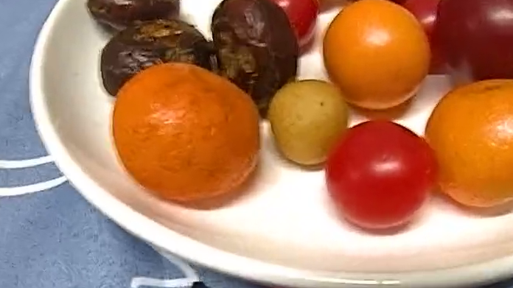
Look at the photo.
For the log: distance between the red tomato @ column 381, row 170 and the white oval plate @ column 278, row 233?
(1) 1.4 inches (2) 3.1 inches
1
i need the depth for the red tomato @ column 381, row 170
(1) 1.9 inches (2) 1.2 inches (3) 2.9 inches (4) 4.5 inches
4
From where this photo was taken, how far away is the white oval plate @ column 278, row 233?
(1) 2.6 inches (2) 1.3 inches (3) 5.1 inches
3
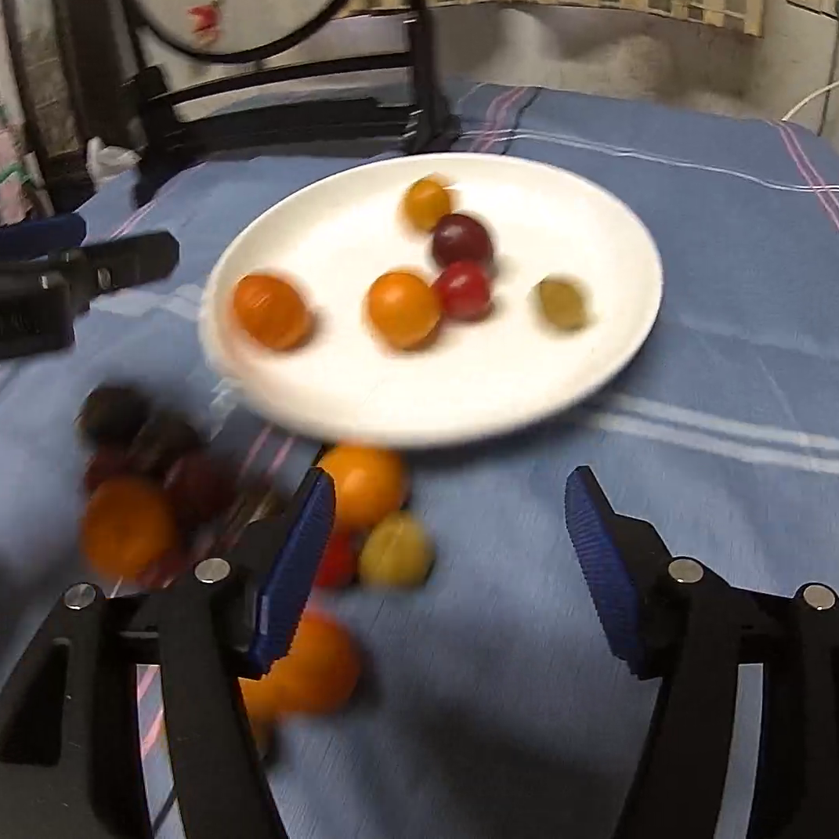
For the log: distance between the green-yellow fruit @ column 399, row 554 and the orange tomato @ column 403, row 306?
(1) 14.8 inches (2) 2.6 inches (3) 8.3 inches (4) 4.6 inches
4
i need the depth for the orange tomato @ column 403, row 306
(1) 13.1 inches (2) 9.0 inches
2
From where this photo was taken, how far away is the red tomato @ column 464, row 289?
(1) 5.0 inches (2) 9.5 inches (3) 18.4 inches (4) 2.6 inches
2
